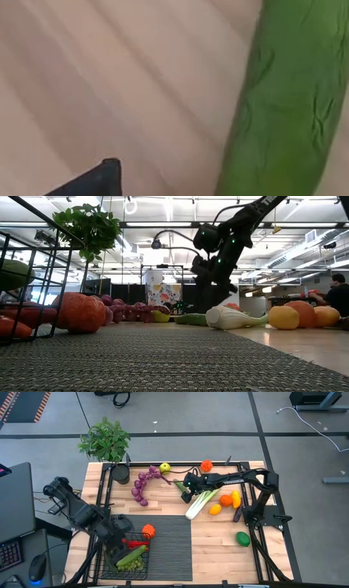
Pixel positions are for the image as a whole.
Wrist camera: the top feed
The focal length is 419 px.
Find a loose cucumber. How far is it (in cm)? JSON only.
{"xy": [298, 75], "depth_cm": 13.6}
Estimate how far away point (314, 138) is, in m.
0.133
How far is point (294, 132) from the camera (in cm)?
13.4
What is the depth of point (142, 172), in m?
0.165
